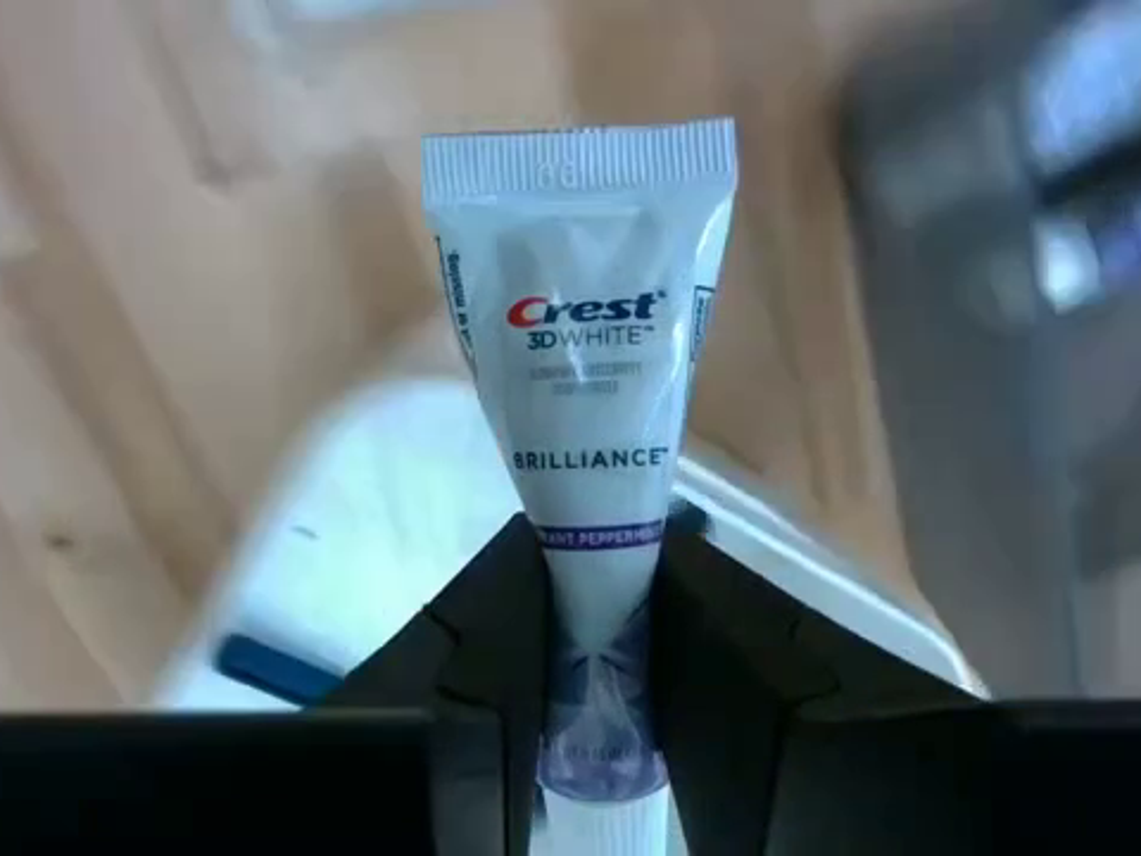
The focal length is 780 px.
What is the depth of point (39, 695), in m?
0.229
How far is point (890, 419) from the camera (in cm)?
21.6
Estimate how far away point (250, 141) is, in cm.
17.8
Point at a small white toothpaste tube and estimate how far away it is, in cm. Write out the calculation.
Pixel: (578, 215)
Opposite edges: (577, 130), (617, 799)
Apparent size = √((617 − 577)² + (799 − 130)²) = 670 px
Actual size ≈ 7.7 cm
Distance from the camera = focal length × actual size / apparent size = 780 × 7.7 / 670 = 9.0 cm
